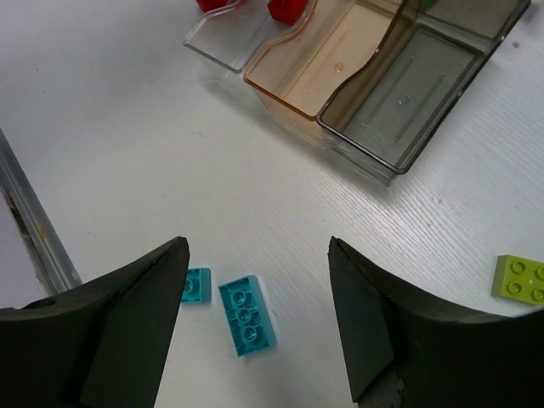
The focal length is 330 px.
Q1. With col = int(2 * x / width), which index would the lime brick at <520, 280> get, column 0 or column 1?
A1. column 1

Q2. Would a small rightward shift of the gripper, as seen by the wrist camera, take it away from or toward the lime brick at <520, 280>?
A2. toward

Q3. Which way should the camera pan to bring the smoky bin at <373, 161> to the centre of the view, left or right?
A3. right

